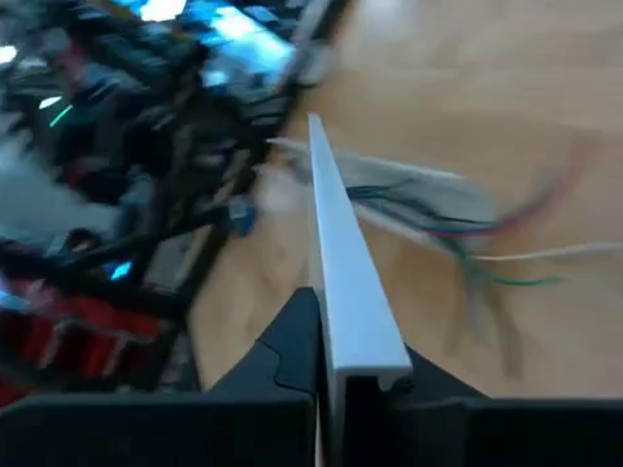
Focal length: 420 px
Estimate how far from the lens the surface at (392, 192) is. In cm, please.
It's about 43.5 cm away.
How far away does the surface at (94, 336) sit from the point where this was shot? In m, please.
Depth: 2.008 m.
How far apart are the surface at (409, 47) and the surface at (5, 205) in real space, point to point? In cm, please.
Estimated: 434.2 cm.
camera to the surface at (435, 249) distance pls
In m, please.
Depth: 0.379 m.
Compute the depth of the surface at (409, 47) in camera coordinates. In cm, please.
Approximately 55.7 cm.
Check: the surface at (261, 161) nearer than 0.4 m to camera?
No
